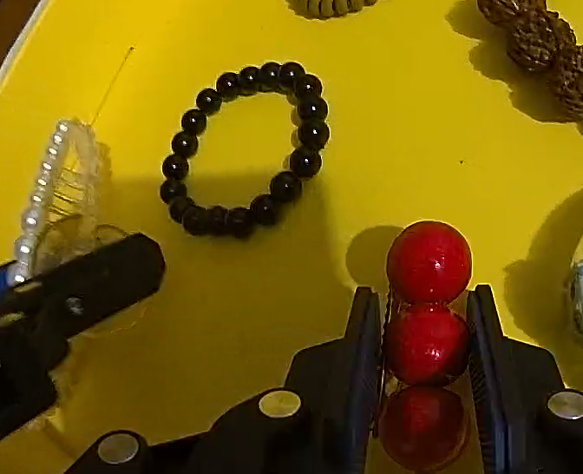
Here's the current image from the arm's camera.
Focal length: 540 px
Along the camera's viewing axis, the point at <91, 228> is 7 in out.
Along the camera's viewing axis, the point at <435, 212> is 6 in out.
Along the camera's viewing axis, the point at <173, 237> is 7 in out.
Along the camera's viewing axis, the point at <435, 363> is 4 in out.
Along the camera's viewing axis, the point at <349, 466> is 3 in out.
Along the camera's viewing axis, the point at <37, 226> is 6 in out.
